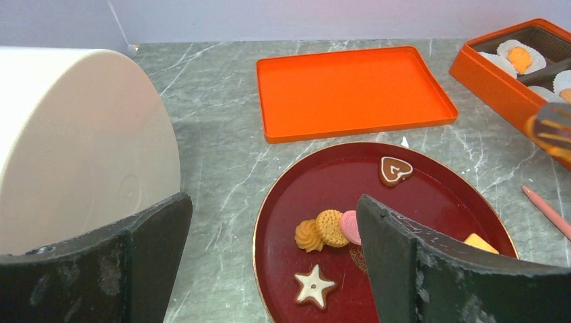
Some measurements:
[request] Provide the 3D position vector of the brown heart cookie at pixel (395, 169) in the camera's frame, axes x right, y down, z forward, in cm.
[reply] (15.6, 0.9, 40.9)
[request] Report the vector from the camera to the star as three numbers in cm, with axes x right, y down, z forward.
[reply] (3.5, 13.6, 32.1)
